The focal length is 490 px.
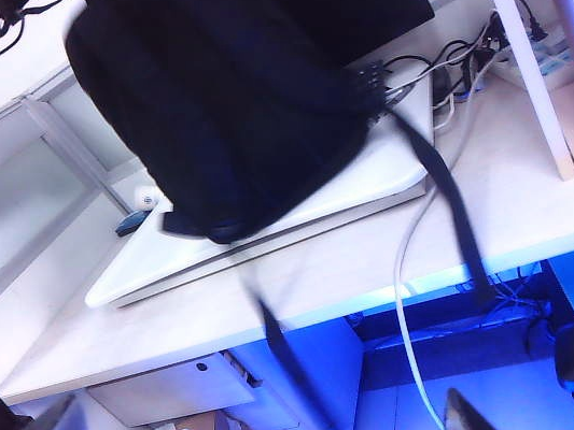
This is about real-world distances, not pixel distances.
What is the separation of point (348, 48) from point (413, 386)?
0.952 metres

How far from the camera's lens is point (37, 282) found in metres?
1.190

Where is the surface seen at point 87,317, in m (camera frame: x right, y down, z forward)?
(-0.418, 0.216, 1.064)

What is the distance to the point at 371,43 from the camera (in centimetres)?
90.7

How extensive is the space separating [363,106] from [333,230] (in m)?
0.209

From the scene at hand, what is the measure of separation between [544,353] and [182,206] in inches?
39.32

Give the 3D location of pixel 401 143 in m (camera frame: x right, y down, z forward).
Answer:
(0.176, -0.110, 0.743)

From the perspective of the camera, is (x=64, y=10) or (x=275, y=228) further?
(x=64, y=10)

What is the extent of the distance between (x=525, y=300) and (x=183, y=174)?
40.76 inches

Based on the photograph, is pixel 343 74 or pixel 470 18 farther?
pixel 470 18

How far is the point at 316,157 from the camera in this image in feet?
2.538

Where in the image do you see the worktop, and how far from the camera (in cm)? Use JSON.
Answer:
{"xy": [317, 273], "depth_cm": 69.8}

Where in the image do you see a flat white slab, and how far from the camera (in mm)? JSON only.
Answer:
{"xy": [285, 224], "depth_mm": 764}

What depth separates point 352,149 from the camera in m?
0.800

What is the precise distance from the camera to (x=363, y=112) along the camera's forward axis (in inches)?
31.28

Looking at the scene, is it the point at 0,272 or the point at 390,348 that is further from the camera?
the point at 390,348

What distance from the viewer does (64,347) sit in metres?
1.010

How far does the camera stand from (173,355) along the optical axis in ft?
2.523

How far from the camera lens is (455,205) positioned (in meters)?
0.631
